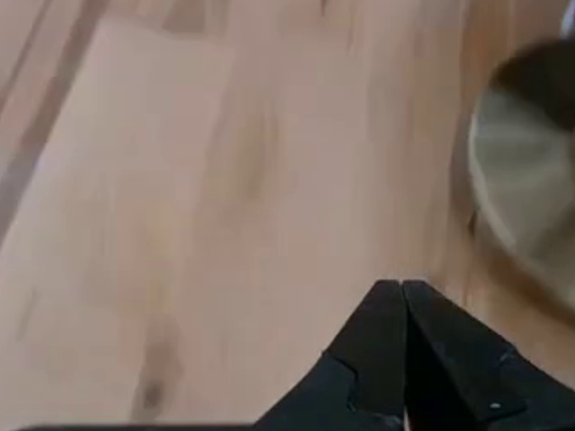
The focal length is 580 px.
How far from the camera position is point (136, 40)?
7.63 inches

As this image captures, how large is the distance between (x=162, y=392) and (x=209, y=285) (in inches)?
1.17

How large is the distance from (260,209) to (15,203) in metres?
0.068

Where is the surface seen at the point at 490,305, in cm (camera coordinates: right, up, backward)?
(5.8, -2.6, -15.9)

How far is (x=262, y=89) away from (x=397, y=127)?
0.148 feet

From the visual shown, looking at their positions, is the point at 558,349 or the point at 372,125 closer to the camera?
the point at 558,349

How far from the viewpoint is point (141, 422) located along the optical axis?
5.95 inches

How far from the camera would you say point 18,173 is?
174mm

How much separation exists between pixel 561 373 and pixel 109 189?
138 mm

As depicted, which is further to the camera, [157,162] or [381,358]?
[157,162]

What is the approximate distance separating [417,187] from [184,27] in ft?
0.310

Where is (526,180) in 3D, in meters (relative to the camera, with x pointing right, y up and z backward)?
(0.074, 0.011, -0.172)

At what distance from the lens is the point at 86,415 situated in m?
0.148

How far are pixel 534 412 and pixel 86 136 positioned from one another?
155mm

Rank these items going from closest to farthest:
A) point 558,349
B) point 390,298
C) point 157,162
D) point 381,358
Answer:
point 381,358 → point 390,298 → point 558,349 → point 157,162

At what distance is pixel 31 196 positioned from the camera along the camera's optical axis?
17.1 centimetres

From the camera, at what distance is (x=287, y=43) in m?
0.195

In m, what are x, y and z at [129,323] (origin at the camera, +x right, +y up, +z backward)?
(-0.041, -0.028, -0.157)

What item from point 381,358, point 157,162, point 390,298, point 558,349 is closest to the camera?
point 381,358

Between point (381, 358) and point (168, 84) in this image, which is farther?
point (168, 84)

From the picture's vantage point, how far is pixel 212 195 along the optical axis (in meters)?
0.172

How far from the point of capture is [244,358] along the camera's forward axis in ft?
0.503

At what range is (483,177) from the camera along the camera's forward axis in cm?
17.1
